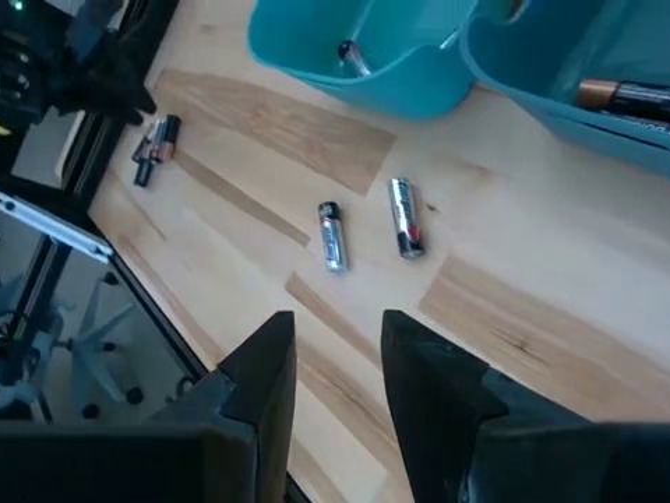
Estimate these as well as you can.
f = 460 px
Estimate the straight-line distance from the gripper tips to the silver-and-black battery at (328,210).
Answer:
213 millimetres
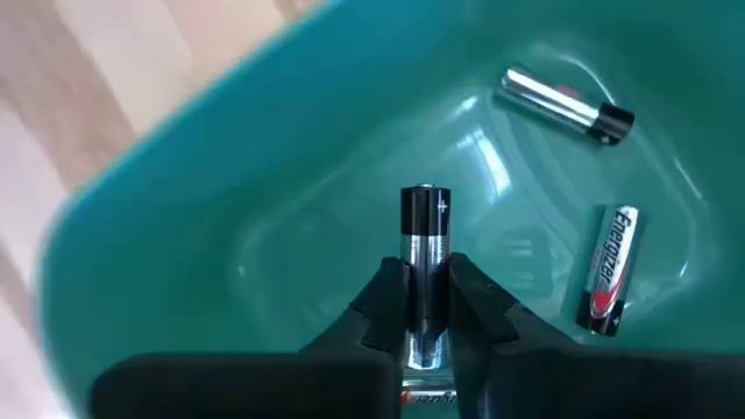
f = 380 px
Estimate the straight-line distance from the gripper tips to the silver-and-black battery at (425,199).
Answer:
24 millimetres
